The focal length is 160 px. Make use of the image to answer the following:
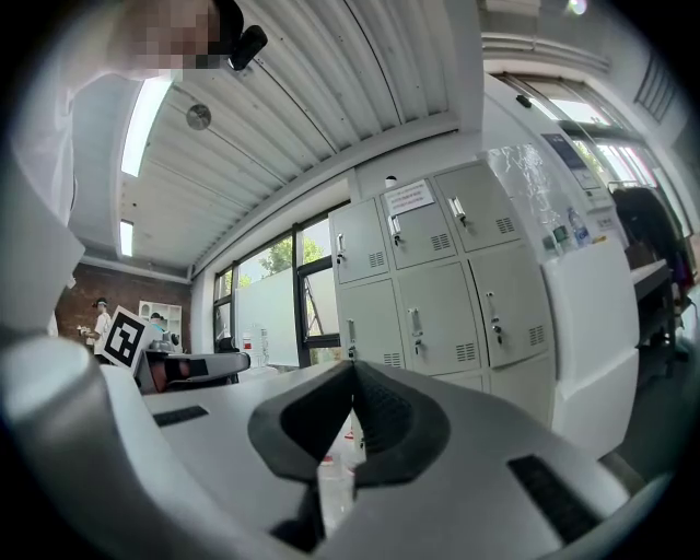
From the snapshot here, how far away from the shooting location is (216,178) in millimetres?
1448

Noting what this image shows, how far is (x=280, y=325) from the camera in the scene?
6.757 ft

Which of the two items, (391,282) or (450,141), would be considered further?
(450,141)

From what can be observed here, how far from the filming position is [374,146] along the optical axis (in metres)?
1.33

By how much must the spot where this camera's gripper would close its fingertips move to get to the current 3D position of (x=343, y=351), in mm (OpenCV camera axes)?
(-31, 286, 642)

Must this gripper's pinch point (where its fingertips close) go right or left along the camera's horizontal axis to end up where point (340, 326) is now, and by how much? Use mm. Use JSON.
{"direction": "left", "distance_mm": 48}

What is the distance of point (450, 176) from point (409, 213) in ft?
0.93

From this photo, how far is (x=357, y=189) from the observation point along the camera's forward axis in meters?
1.46

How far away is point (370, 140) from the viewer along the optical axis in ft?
4.50

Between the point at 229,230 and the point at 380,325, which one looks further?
the point at 229,230

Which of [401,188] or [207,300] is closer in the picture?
[401,188]

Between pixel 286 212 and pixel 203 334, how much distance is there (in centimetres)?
327.3

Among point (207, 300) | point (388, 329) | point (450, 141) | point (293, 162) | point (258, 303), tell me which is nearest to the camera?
point (388, 329)

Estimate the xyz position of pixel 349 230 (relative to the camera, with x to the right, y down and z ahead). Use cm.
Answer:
(-1.4, -26.7, 86.0)

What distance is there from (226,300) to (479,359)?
152.94 inches

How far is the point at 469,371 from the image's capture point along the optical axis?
494mm

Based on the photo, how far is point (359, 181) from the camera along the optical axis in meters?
1.49

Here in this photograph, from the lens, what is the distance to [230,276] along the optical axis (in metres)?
3.13

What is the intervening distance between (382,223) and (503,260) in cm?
55.4

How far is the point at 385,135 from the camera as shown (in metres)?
1.30

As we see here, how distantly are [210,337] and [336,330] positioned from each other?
3.31m

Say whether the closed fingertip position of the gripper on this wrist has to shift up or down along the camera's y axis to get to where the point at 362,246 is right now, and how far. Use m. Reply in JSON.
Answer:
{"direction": "up", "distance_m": 0.219}

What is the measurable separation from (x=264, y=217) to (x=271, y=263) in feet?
2.32

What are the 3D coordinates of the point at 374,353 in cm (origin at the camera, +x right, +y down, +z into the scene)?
(9.8, 32.1, 68.2)

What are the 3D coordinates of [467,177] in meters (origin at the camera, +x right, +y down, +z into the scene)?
(0.544, -0.484, 0.612)

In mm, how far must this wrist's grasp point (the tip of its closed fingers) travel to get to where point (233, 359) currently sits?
171

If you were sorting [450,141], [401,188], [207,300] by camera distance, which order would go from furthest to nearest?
[207,300] > [450,141] > [401,188]
